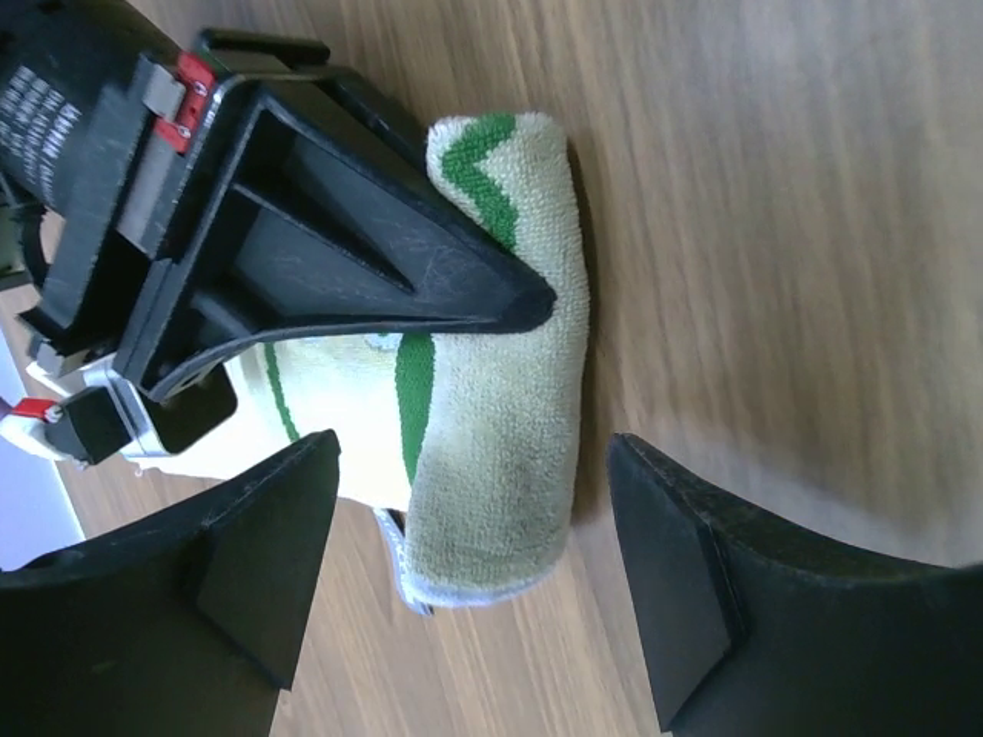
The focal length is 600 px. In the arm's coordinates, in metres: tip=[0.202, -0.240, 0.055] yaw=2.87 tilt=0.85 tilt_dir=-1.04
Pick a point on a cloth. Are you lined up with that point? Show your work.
Cloth: pixel (455, 426)
Going straight down, the gripper lands at: (483, 436)
Gap right in the image ≈ -0.008 m
Gap up in the image ≈ 0.001 m
Image right, in the arm's axes = (cos(yaw), sin(yaw)) = (cos(2.87), sin(2.87)) = (-0.963, 0.268)
Image up, in the arm's axes = (-sin(yaw), cos(yaw)) = (-0.268, -0.963)
Move = gap right × image right + gap up × image up = -0.008 × (-0.963, 0.268) + 0.001 × (-0.268, -0.963) = (0.007, -0.003) m
Goal = tip + move = (0.202, -0.240) + (0.007, -0.003) = (0.209, -0.243) m
Length of the move = √(0.007² + (-0.003)²) = 0.008 m
Lined up (within 0.02 m)? 0.008 < 0.02, so yes
